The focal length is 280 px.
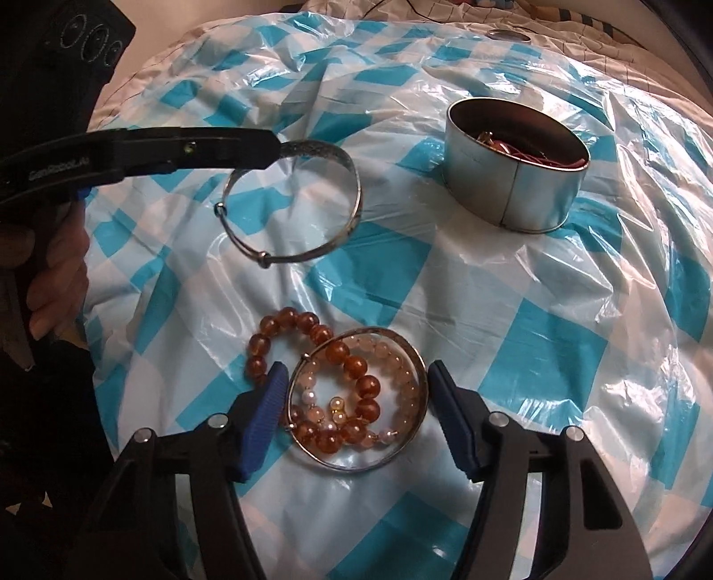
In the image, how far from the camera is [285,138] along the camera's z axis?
244mm

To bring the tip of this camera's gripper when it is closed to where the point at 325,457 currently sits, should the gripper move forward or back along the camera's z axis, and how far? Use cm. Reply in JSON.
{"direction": "back", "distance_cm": 2.0}

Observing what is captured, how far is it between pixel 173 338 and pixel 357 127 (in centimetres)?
21.9

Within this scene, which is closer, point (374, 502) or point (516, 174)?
point (374, 502)

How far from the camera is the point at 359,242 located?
0.529 ft

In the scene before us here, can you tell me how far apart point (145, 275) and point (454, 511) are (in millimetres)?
300

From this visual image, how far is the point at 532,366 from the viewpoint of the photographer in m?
0.109

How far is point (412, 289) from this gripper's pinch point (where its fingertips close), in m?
0.051

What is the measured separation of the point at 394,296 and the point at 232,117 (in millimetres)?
345

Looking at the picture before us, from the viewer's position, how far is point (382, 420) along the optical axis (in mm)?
117

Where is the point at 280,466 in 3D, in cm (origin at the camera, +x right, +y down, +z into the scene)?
(-3.7, 7.9, 10.8)

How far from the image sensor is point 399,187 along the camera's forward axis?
0.164 m

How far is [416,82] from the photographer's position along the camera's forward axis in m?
0.211

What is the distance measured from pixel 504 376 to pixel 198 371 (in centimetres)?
15.7

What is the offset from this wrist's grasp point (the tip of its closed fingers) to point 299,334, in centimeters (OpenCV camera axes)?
(-3.2, -1.8, 1.3)

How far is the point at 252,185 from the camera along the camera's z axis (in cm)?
21.6

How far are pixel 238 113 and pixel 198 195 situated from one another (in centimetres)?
15.0

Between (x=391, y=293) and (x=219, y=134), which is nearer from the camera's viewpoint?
(x=219, y=134)

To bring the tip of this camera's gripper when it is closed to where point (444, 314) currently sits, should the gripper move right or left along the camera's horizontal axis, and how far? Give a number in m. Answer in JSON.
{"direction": "right", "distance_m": 0.041}

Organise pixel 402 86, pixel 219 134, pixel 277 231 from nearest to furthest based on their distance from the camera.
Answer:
pixel 219 134
pixel 277 231
pixel 402 86

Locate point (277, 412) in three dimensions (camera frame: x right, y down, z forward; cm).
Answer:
(-3.2, 4.5, 10.0)

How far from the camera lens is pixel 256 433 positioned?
0.251 feet

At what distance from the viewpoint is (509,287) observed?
125mm

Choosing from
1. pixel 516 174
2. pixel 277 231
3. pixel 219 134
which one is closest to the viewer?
pixel 219 134

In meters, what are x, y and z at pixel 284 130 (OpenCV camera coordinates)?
(-0.080, -0.183, 0.249)

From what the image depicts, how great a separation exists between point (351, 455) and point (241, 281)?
0.378ft

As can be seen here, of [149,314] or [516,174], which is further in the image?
[149,314]
